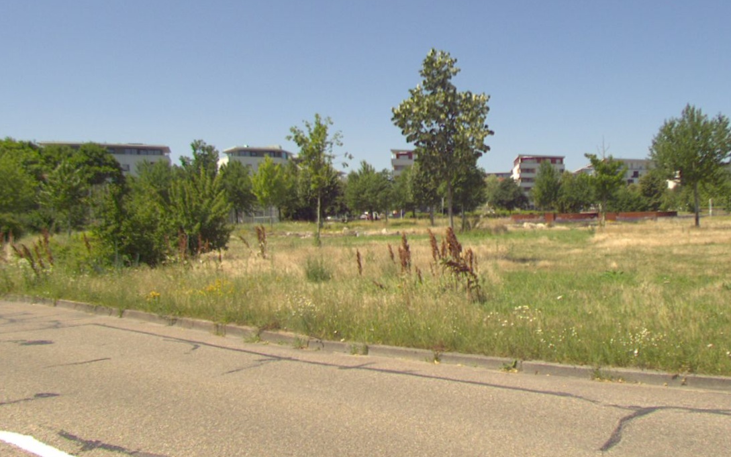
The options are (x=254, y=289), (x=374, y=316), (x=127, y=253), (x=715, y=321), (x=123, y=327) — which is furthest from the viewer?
(x=127, y=253)

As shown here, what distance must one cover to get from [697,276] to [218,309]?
948 cm

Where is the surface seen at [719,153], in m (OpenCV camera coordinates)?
(21.12, -4.33, 38.85)

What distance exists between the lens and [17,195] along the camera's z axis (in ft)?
250

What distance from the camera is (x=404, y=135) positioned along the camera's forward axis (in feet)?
62.4

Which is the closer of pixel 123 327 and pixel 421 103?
pixel 123 327

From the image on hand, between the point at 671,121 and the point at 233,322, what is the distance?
37869mm

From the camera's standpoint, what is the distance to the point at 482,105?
59.3ft

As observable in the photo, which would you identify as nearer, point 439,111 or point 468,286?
point 468,286

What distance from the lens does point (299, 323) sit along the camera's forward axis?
30.7 feet

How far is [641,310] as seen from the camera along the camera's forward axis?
9.19 meters

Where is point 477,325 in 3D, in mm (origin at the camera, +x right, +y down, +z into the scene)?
(1393, 1156, 8218)

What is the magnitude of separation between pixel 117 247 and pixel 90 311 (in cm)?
465

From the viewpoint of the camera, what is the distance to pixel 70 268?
18.8 metres

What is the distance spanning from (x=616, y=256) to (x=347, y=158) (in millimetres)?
12906

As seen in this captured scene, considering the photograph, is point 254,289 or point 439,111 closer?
point 254,289

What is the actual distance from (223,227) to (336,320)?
13.4 meters

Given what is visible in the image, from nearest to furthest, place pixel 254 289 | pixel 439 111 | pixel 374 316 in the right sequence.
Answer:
1. pixel 374 316
2. pixel 254 289
3. pixel 439 111

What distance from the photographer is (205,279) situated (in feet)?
47.8

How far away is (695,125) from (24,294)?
1419 inches

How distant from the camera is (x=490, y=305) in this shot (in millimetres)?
10130

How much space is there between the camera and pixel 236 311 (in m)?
10.4

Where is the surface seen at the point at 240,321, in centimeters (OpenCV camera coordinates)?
(-183, 133, 998)
